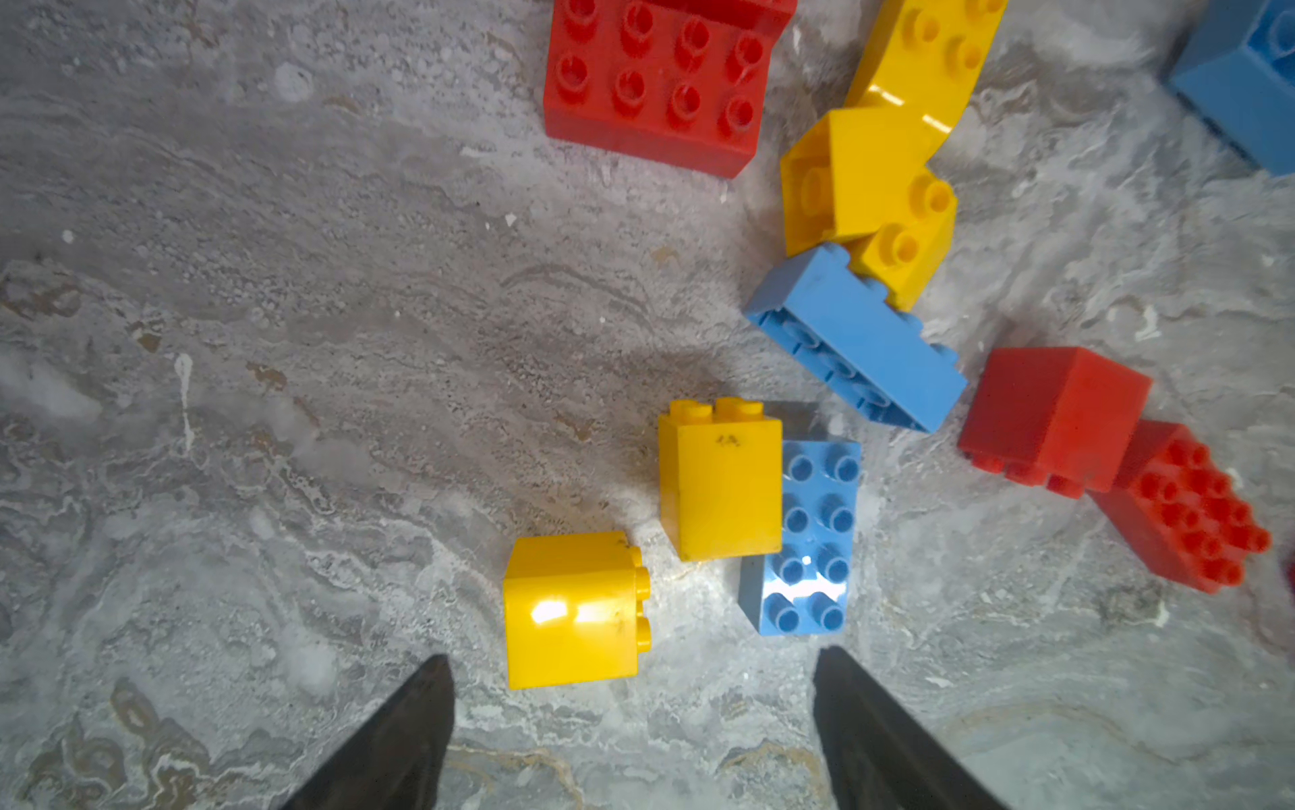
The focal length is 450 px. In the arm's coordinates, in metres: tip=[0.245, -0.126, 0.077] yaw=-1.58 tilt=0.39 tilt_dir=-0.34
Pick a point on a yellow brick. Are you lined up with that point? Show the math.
Yellow brick: pixel (722, 445)
Where the gripper would land: (612, 587)
Error right in the image ≈ 0.033 m
Error up in the image ≈ 0.039 m
Image right, in the arm's axes = (cos(yaw), sin(yaw)) = (cos(-1.58), sin(-1.58)) = (-0.009, -1.000)
Image up, in the arm's axes = (-sin(yaw), cos(yaw)) = (1.000, -0.009)
Move = error right * image right + error up * image up = 0.033 * (-0.009, -1.000) + 0.039 * (1.000, -0.009) = (0.039, -0.033) m
Target = tip + move = (0.245, -0.126) + (0.039, -0.033) = (0.284, -0.159) m
Length of the move = sqrt(0.039^2 + (-0.033)^2) = 0.051 m
Lined up (within 0.02 m)? 0.051 >= 0.02, so no
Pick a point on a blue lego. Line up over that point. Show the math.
Blue lego: pixel (793, 583)
Where the gripper would land: (612, 587)
Error right in the image ≈ 0.061 m
Error up in the image ≈ -0.006 m
Image right, in the arm's axes = (cos(yaw), sin(yaw)) = (cos(-1.58), sin(-1.58)) = (-0.009, -1.000)
Image up, in the arm's axes = (-sin(yaw), cos(yaw)) = (1.000, -0.009)
Move = error right * image right + error up * image up = 0.061 * (-0.009, -1.000) + (-0.006) * (1.000, -0.009) = (-0.007, -0.061) m
Target = tip + move = (0.245, -0.126) + (-0.007, -0.061) = (0.238, -0.187) m
Length of the move = sqrt((-0.007)^2 + (-0.061)^2) = 0.061 m
Already lined up (within 0.02 m)? 0.061 >= 0.02, so no
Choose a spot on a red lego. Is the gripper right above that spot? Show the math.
Red lego: pixel (1059, 403)
Where the gripper would land: (612, 587)
Error right in the image ≈ 0.148 m
Error up in the image ≈ 0.049 m
Image right, in the arm's axes = (cos(yaw), sin(yaw)) = (cos(-1.58), sin(-1.58)) = (-0.009, -1.000)
Image up, in the arm's axes = (-sin(yaw), cos(yaw)) = (1.000, -0.009)
Move = error right * image right + error up * image up = 0.148 * (-0.009, -1.000) + 0.049 * (1.000, -0.009) = (0.048, -0.148) m
Target = tip + move = (0.245, -0.126) + (0.048, -0.148) = (0.293, -0.274) m
Length of the move = sqrt(0.048^2 + (-0.148)^2) = 0.156 m
Lined up (within 0.02 m)? 0.156 >= 0.02, so no
